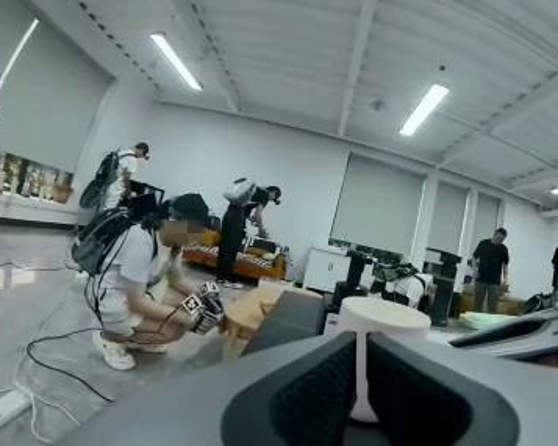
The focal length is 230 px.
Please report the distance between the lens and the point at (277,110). 396.8 centimeters.
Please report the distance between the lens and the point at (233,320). 111.8 centimeters.
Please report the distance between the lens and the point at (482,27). 110.1 centimeters.
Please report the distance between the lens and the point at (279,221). 409.1 centimeters.
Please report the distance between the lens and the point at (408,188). 386.1 centimeters.
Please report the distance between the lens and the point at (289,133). 416.1 centimeters.
